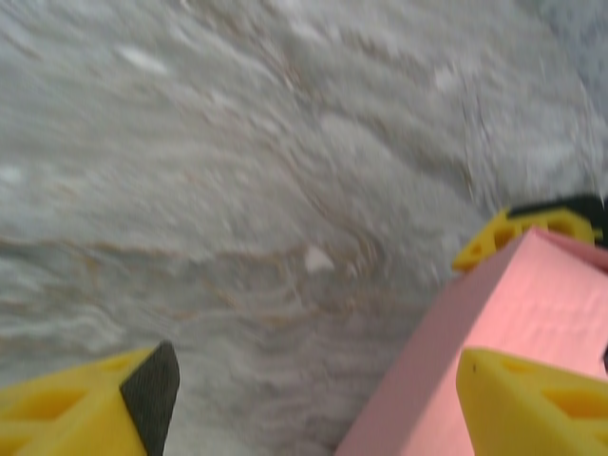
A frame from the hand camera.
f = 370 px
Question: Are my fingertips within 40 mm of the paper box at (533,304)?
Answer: no

